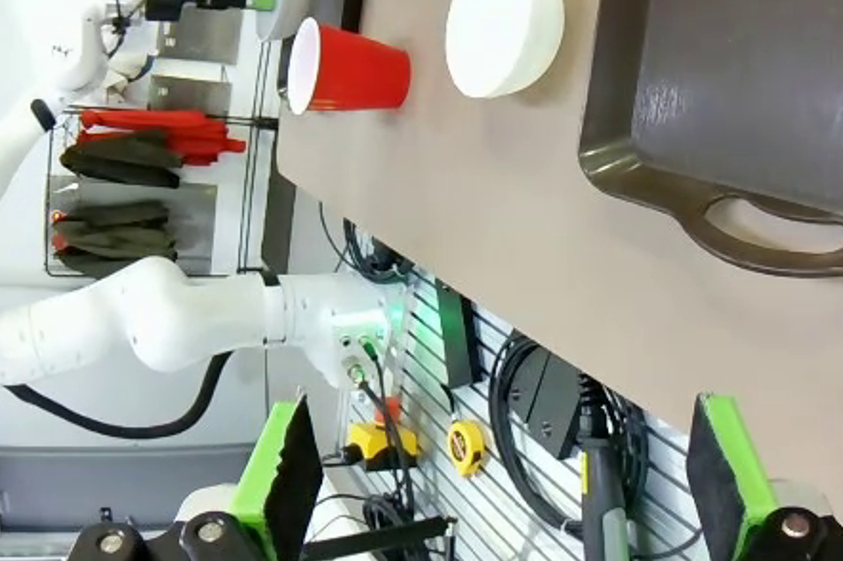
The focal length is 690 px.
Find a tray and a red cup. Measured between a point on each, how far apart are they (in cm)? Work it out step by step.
Tray: pixel (842, 35), depth ≈ 29.2 cm
Red cup: pixel (342, 69), depth ≈ 65.0 cm
Gap across the image ≈ 31.4 cm
Depth gap = 65.0 − 29.2 = 35.8 cm
Distance = √(gap across the image² + depth gap²) = √(31.4² + 35.8²) = 47.6 cm
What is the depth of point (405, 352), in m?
1.003
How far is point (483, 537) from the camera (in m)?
0.816
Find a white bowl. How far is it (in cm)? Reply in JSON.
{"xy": [508, 6], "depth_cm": 45.9}
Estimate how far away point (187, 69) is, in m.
3.811
